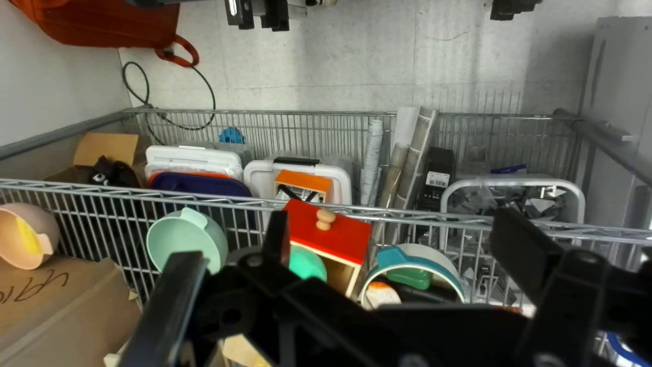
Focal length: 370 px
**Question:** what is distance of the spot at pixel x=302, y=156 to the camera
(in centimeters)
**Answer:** approx. 123.1 cm

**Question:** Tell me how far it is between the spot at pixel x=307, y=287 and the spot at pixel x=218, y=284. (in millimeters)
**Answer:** approx. 33 mm

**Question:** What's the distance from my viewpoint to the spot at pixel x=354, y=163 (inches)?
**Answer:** approx. 45.5 in

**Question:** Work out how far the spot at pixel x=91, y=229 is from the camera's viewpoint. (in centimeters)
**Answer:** approx. 63.9 cm

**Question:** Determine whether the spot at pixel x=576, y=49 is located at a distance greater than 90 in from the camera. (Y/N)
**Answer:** N

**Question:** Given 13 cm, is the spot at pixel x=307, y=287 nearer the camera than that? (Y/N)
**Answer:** Y

